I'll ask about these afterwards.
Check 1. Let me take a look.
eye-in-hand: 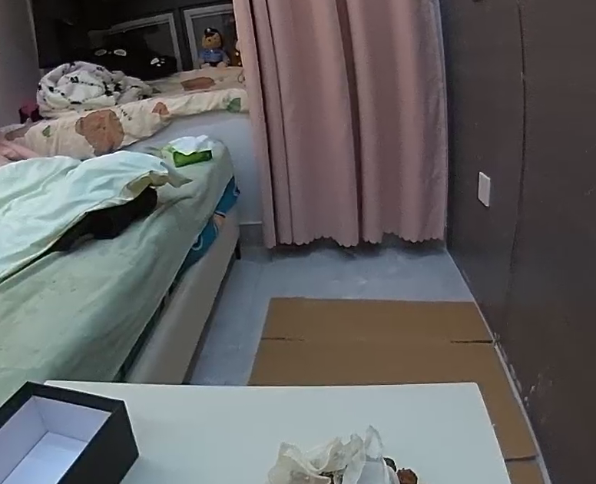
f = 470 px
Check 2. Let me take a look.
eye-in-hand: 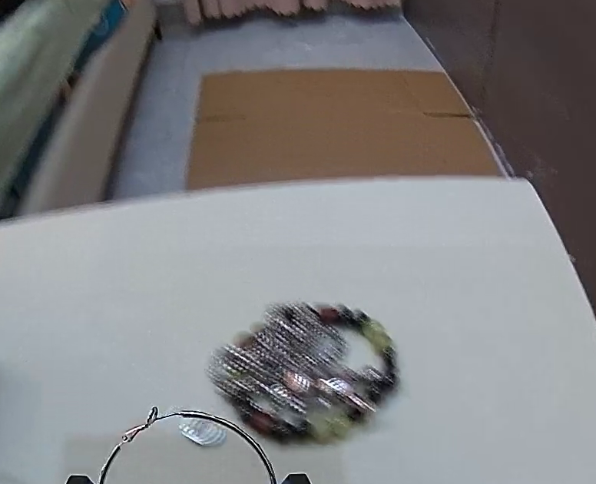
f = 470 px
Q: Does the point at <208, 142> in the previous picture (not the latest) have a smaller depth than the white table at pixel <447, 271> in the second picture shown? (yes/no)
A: No
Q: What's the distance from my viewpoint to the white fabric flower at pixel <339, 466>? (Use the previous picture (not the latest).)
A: 0.9 feet
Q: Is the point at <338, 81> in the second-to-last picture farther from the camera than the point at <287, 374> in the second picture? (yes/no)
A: Yes
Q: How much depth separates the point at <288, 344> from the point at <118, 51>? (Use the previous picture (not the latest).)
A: 3.7 feet
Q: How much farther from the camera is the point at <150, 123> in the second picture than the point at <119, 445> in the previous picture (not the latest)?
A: 2.7 feet
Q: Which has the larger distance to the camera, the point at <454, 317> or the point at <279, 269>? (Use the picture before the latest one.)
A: The point at <279, 269>
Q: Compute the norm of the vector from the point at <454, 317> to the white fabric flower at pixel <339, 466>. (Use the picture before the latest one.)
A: 3.9 feet
